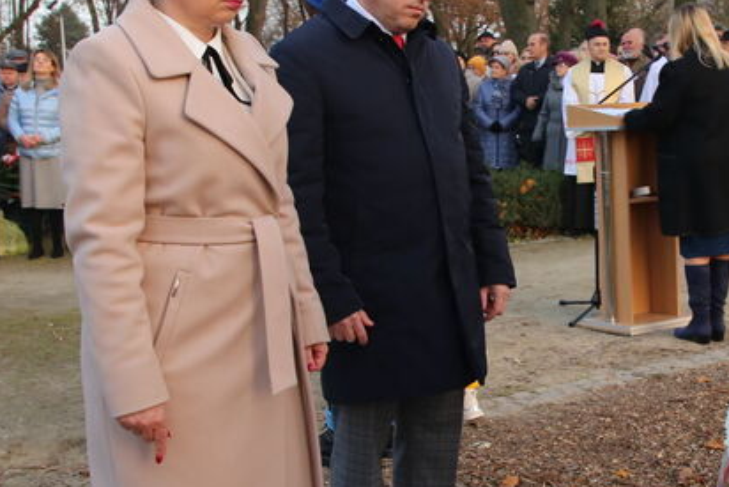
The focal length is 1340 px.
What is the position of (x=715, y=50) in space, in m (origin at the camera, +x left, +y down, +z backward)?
(-2.13, -1.18, -7.98)

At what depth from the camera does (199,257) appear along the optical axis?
117 inches

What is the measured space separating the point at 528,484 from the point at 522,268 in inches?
263

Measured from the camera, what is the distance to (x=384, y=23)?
3.73m

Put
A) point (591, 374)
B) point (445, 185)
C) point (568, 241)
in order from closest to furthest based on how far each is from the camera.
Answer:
point (445, 185) < point (591, 374) < point (568, 241)

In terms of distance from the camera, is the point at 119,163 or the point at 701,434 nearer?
the point at 119,163

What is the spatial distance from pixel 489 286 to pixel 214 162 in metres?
1.24

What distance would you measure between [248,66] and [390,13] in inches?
24.8

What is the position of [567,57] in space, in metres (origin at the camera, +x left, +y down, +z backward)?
(-2.17, -1.99, -14.21)

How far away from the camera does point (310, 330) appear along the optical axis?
3232 millimetres

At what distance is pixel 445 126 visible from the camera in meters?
3.83

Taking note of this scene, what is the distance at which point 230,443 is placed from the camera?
3.01 meters

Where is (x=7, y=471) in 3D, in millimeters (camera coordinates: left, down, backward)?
(1640, 1067, -6470)

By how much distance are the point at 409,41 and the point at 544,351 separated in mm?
4905

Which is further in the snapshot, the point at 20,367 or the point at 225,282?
the point at 20,367

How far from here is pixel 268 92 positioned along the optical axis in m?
3.18

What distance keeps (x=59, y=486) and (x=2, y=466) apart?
51cm

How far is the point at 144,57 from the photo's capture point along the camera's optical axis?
9.64 ft

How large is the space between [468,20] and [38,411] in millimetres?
31896

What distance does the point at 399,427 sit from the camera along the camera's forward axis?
392cm

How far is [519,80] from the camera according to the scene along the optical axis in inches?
611

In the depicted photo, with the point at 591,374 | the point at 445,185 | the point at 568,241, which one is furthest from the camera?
the point at 568,241

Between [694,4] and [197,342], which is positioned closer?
[197,342]
